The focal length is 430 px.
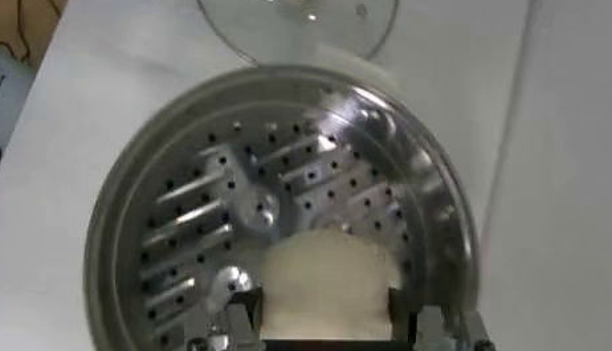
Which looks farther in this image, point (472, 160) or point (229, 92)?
point (472, 160)

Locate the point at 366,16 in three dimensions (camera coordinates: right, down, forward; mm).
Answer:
(82, -217, 604)

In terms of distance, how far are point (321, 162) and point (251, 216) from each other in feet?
0.27

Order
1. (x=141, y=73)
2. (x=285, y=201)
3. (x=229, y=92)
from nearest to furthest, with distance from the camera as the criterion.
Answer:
(x=229, y=92), (x=285, y=201), (x=141, y=73)

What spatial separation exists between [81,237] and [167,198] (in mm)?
179

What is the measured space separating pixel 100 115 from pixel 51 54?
0.09m

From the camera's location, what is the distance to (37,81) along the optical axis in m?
0.49

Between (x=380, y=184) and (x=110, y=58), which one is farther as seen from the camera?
(x=110, y=58)

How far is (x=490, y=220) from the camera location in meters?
0.60

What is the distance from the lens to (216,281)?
367 millimetres

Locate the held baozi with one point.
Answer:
(327, 280)

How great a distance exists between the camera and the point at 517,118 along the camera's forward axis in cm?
62.4

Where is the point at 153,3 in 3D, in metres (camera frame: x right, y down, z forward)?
(-0.188, -0.210, 0.539)

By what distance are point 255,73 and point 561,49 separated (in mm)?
459

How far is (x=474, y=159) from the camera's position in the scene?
613mm

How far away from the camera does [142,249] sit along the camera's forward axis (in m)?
0.35

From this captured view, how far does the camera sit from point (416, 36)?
62.2cm

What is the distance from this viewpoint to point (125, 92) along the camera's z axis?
51.3cm
